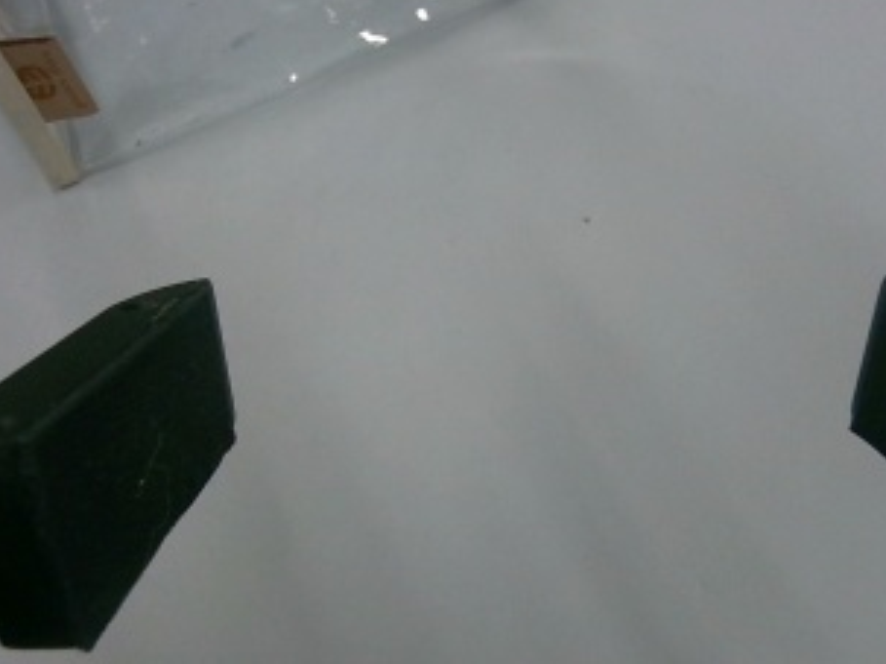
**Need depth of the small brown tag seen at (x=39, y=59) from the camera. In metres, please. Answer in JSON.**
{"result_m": 0.206}

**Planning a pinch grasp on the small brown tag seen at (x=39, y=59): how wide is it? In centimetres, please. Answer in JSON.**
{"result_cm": 1.6}

